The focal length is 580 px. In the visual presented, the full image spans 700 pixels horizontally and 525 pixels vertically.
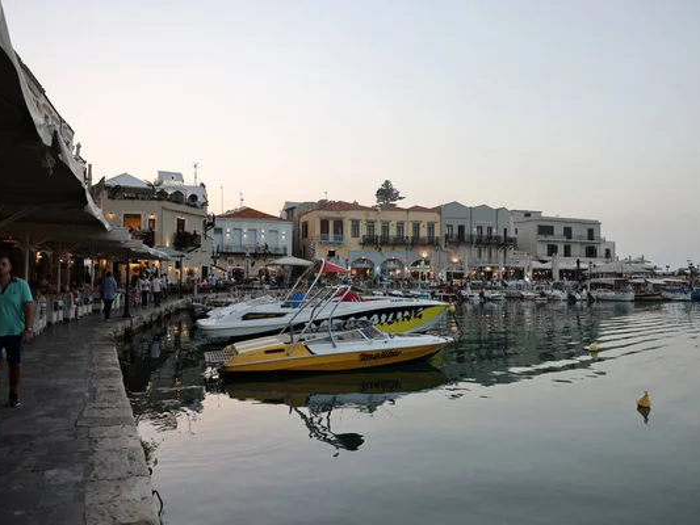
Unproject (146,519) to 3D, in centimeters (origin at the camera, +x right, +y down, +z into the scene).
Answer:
(-157, 197, 446)

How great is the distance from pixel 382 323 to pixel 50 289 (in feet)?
38.9

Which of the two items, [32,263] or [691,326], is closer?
[32,263]

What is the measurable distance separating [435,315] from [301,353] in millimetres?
8162

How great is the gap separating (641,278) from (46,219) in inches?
2836

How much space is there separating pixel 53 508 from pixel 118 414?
2.94m

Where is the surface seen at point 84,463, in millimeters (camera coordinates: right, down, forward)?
(-2552, 1939, 5570)

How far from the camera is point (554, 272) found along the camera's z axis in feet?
218

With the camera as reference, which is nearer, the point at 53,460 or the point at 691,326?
the point at 53,460

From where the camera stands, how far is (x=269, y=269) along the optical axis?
59.3 metres

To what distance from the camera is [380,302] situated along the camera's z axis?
2049 centimetres

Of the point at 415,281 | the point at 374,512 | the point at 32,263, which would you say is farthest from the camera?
the point at 415,281

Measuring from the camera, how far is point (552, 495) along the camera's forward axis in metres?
7.42

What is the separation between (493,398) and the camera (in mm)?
13018

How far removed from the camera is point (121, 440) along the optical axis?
6.33 m

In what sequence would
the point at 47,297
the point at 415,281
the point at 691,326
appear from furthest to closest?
the point at 415,281 > the point at 691,326 > the point at 47,297

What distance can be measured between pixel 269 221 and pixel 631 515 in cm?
5437

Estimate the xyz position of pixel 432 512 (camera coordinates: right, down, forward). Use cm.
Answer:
(97, 292, 680)

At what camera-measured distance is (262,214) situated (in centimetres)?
6140

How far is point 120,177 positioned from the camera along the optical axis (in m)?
47.6

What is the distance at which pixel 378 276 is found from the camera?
58994 millimetres

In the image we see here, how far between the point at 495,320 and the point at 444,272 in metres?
29.4

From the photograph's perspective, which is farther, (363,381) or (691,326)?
(691,326)
